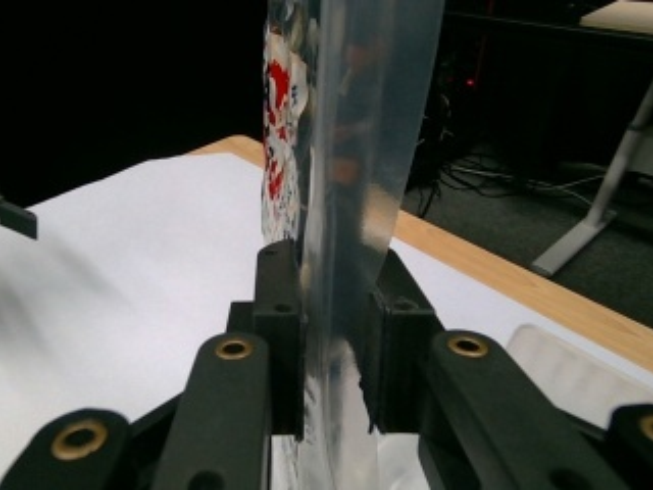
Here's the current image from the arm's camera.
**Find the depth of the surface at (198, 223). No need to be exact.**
0.5 meters

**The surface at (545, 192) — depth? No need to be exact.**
1.8 meters

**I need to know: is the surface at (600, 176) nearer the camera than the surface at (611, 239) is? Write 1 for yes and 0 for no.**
0

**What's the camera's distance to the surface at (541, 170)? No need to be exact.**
1.8 meters

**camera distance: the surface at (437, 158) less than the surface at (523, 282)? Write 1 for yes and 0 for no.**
0

